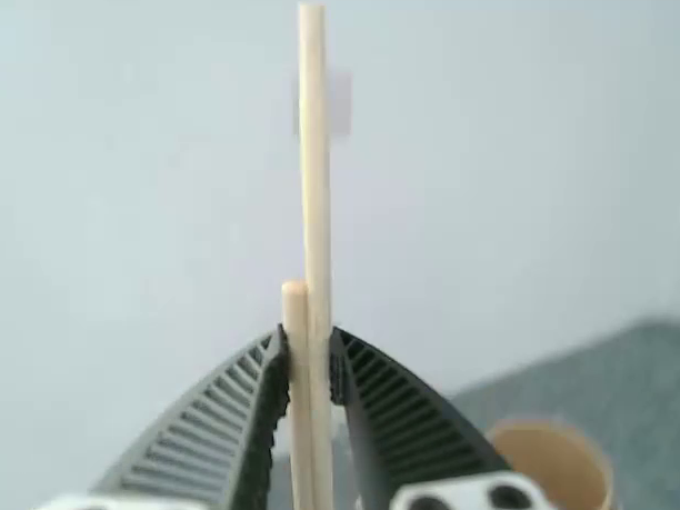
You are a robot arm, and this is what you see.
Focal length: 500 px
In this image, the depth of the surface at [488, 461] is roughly 0.084 m.
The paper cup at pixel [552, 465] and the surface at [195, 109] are 0.380 m apart.
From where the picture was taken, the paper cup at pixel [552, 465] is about 0.337 m away.
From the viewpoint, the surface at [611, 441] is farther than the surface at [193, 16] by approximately 0.162 m.
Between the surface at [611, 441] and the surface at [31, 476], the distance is 0.600 m.
